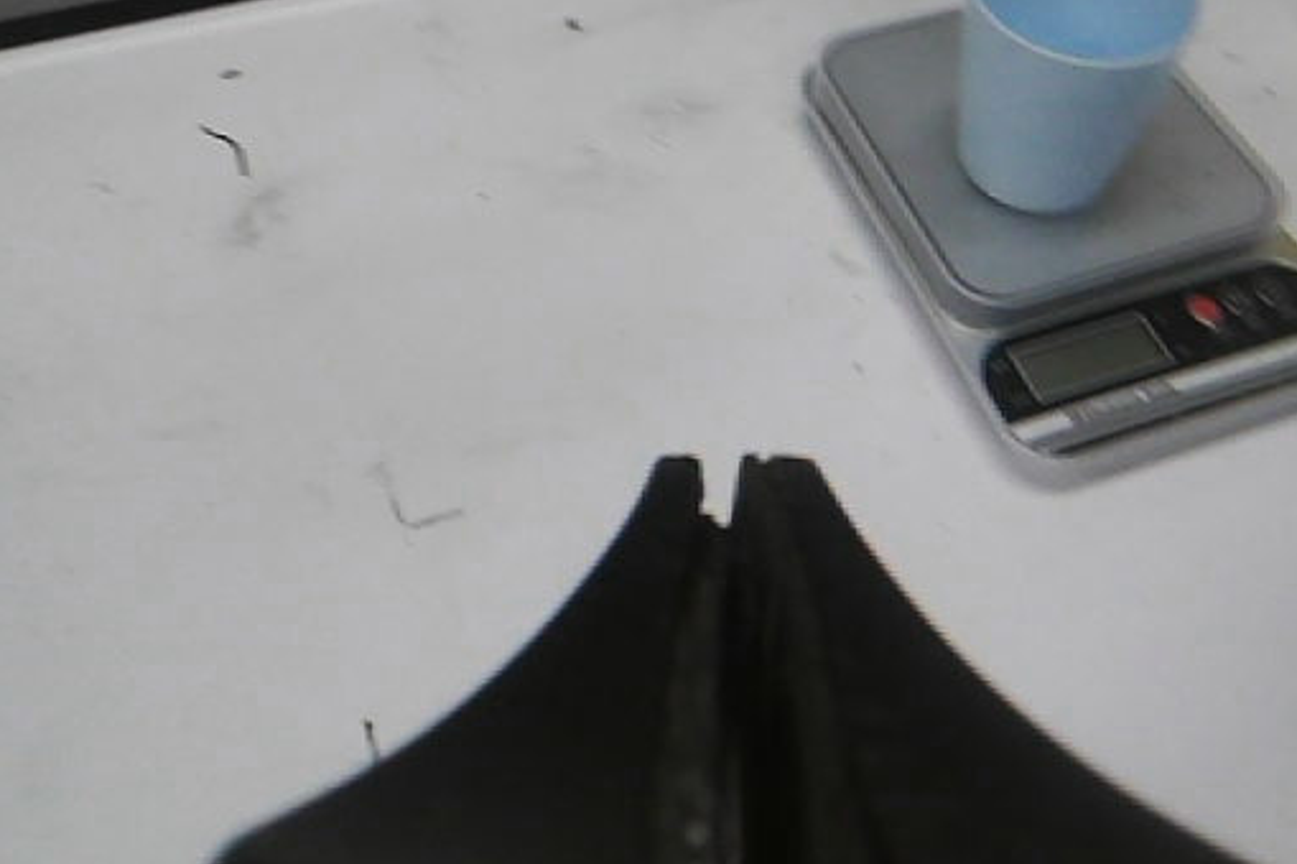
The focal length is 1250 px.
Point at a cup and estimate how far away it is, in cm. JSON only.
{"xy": [1079, 19], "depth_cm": 45.0}
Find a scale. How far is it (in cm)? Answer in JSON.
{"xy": [1107, 324], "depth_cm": 44.4}
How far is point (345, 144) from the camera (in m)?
0.513
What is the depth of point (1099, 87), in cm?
39.2
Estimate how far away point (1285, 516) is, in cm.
42.3
